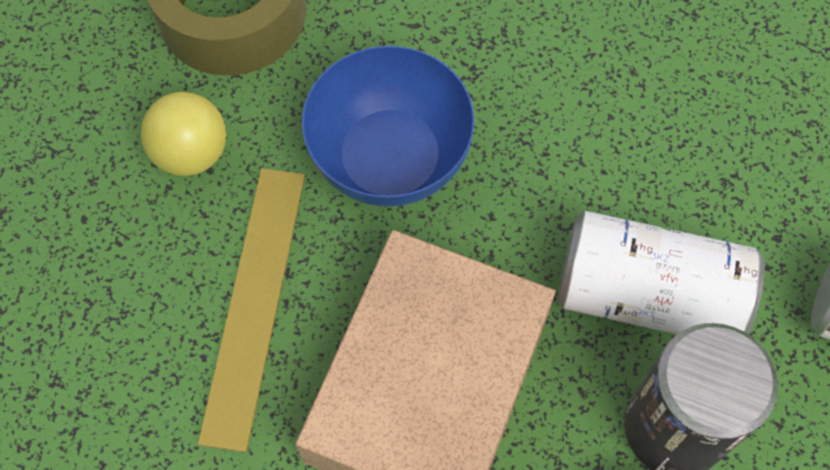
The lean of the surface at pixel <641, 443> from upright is 0°.
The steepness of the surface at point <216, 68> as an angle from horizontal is 90°.
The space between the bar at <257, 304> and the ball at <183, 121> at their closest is 3.1 cm.
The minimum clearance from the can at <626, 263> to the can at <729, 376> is 2.2 cm.
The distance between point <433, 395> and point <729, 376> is 17.7 cm.
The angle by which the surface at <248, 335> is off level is 0°.
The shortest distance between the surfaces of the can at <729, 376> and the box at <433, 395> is 6.9 cm.
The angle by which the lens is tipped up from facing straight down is 23°.
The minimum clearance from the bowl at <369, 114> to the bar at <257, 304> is 2.0 cm.
